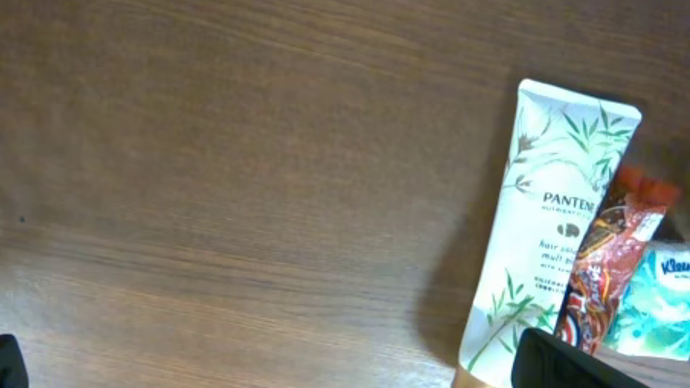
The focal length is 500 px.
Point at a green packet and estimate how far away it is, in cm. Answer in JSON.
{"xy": [657, 323], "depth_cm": 31.4}
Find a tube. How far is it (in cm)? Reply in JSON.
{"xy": [571, 129], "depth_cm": 29.6}
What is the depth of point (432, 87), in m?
0.312
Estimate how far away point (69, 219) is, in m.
0.328
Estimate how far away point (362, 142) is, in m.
0.319
